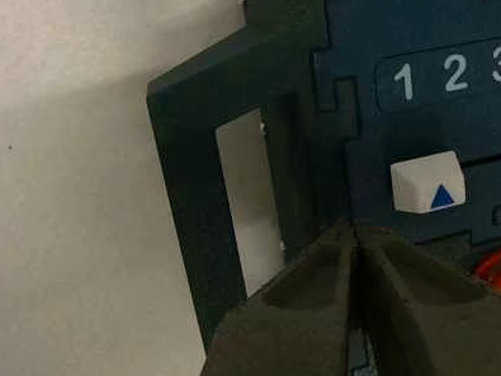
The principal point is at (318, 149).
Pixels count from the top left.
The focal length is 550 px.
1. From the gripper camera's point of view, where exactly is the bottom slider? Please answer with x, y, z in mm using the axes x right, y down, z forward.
[29, 9, 144]
